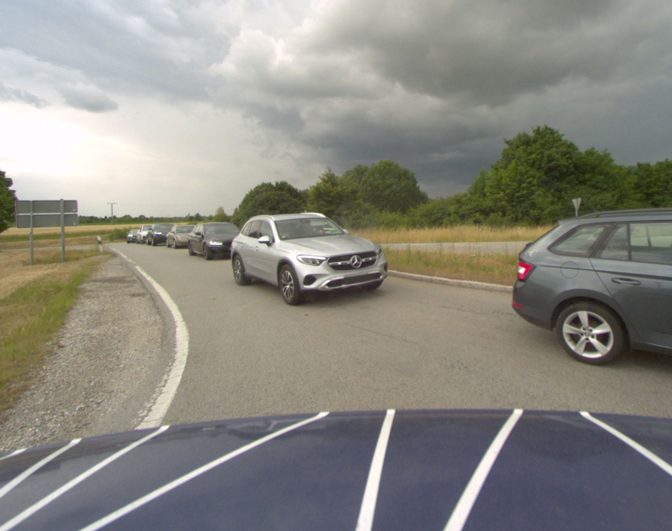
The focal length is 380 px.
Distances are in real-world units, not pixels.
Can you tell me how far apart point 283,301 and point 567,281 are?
478cm

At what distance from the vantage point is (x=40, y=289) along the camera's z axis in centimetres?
1148

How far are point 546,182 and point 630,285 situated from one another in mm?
36532

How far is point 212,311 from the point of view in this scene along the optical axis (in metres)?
7.58

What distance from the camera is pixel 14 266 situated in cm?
1939

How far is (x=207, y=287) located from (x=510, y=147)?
3437 centimetres

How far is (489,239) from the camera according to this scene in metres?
22.2

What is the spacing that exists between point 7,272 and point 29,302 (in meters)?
9.64

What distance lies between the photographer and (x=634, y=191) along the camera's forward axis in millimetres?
29258

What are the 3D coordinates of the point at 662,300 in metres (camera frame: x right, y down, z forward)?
(2.66, 0.30, 2.75)

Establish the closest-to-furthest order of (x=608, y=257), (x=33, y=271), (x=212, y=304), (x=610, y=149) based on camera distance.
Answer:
(x=608, y=257) < (x=212, y=304) < (x=33, y=271) < (x=610, y=149)

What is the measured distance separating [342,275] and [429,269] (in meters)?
3.55

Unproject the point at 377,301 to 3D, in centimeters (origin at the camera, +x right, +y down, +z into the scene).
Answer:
(85, 68, 724)

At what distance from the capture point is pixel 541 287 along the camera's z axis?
11.8 feet

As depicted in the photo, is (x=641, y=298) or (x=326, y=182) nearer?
(x=641, y=298)

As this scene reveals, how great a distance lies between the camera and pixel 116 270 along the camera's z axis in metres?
15.6

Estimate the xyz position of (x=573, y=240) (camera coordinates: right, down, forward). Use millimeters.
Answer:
(2408, -236, 3480)

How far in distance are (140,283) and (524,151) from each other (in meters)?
31.8

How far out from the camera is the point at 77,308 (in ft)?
29.4

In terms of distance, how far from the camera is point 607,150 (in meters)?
30.5

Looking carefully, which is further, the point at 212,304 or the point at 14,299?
the point at 14,299

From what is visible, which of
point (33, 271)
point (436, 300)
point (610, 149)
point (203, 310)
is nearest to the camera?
point (436, 300)

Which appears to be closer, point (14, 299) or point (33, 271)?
point (14, 299)
